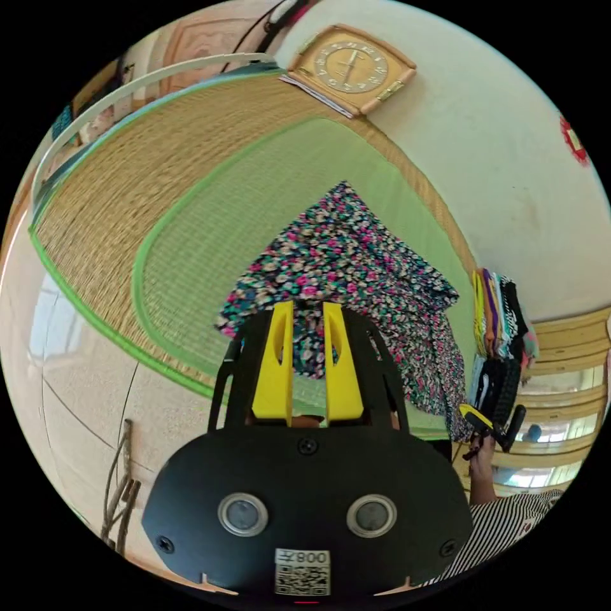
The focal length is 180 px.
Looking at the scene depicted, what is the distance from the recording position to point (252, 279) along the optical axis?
7.18 inches

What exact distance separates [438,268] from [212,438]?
59.4cm

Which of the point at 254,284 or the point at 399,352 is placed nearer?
the point at 254,284

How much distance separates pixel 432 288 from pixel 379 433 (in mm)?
363

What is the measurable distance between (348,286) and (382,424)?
19.1 cm

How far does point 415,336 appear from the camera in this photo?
307mm

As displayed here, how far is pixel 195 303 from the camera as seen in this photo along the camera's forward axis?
0.159m

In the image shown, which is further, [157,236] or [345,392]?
[157,236]

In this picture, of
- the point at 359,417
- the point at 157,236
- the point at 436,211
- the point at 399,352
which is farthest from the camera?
the point at 436,211

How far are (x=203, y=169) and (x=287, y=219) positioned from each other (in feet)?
0.465

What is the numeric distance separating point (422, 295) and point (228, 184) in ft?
1.278

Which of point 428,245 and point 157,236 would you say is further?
point 428,245

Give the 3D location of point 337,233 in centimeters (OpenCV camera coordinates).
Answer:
(4.3, -11.2, 24.5)

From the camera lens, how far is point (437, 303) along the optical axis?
320mm

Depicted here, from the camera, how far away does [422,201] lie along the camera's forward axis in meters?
0.464

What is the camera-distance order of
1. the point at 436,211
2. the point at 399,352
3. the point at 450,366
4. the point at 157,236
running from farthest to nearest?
the point at 436,211
the point at 450,366
the point at 399,352
the point at 157,236

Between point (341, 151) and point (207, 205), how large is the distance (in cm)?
32.6

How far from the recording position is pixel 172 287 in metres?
0.149

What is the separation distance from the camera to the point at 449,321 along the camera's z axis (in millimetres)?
434

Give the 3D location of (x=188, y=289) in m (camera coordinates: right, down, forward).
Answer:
(-0.119, -0.021, 0.157)

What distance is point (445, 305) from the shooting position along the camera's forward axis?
1.024 feet

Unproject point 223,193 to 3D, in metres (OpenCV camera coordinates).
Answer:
(-0.105, -0.145, 0.182)

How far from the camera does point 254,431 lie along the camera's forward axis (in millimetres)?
50
